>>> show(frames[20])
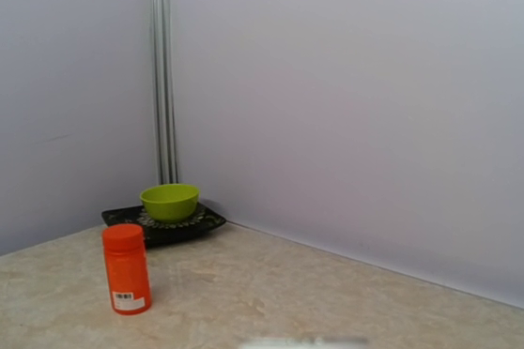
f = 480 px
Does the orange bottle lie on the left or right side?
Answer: left
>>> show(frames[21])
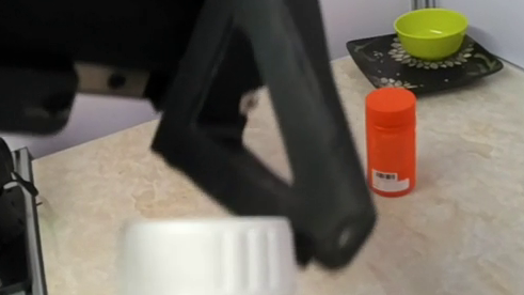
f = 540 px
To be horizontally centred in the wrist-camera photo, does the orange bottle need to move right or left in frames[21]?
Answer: left
